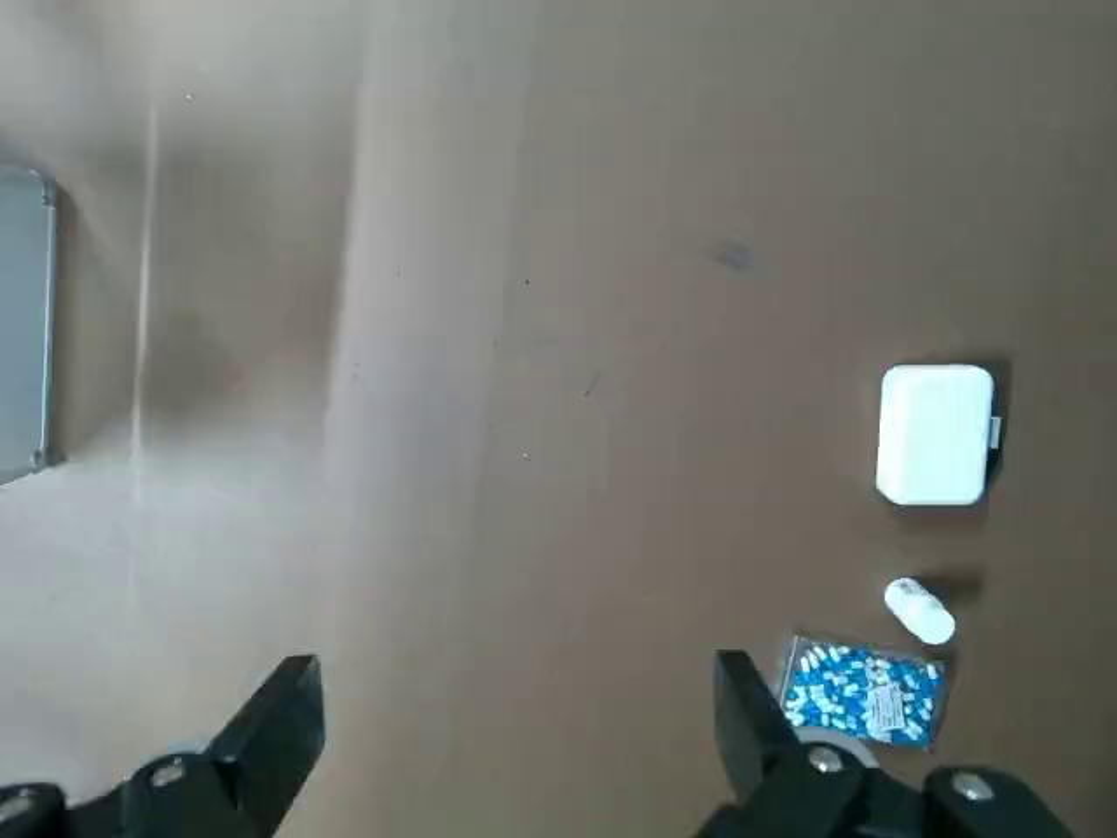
[request] Measure longest side of the blue pill packet.
[reply] 0.140 metres
[request] In the real world, how wide is the blue pill packet?
[reply] 0.080 metres
